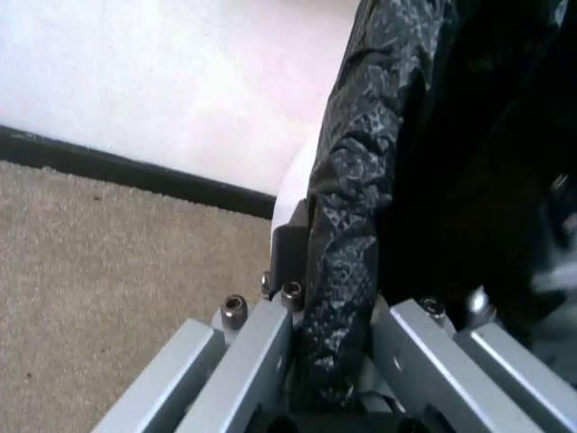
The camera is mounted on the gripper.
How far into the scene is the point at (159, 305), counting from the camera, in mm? around 467 millimetres
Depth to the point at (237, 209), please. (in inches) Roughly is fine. around 25 inches
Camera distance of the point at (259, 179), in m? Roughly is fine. around 0.59 metres
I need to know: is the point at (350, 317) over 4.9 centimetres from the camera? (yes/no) yes
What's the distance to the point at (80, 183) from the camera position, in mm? around 490 millimetres
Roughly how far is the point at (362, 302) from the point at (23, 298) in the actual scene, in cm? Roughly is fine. around 49 centimetres
